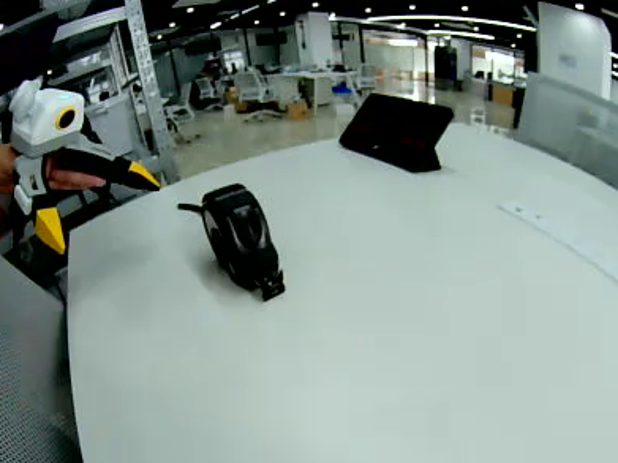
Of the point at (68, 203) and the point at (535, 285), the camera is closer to the point at (535, 285).
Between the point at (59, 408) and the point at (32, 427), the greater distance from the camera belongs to the point at (59, 408).
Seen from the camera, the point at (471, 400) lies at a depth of 18.3 centimeters.
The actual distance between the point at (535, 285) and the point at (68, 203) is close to 120.6 centimeters.
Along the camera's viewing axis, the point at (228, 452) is 16.2 centimeters out.
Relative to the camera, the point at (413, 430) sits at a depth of 16.9 centimeters.
